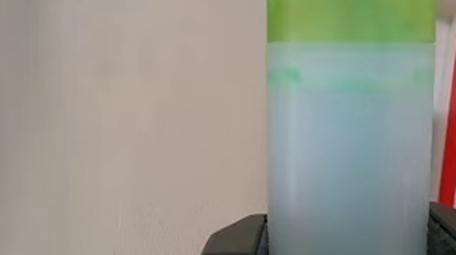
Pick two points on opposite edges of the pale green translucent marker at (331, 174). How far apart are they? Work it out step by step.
Actual span ≈ 2.4 cm
Edge pixels: (269, 174), (428, 174)
Span in pixels = 428 - 269 = 159 px
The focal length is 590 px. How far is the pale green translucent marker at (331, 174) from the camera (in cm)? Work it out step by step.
Depth = focal length × actual span / span in pixels = 590 × 2.4 / 159 = 8.9 cm
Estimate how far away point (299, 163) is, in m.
0.086
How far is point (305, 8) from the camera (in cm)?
8.3
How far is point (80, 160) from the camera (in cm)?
14.0
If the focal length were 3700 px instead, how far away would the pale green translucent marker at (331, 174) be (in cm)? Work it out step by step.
Depth = focal length × actual span / span in pixels = 3700 × 2.4 / 159 = 55.8 cm
